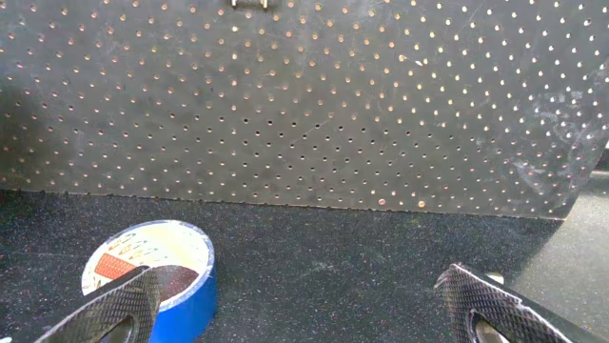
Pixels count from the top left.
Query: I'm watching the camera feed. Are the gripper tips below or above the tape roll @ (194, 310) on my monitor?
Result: above
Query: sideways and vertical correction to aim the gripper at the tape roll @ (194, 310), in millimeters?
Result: left by 77 and down by 112
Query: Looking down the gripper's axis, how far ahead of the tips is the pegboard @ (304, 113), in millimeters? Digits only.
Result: 240
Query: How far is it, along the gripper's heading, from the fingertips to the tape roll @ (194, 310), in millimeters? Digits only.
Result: 71
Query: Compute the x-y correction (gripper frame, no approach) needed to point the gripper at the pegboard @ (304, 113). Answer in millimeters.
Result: left by 2 and down by 24
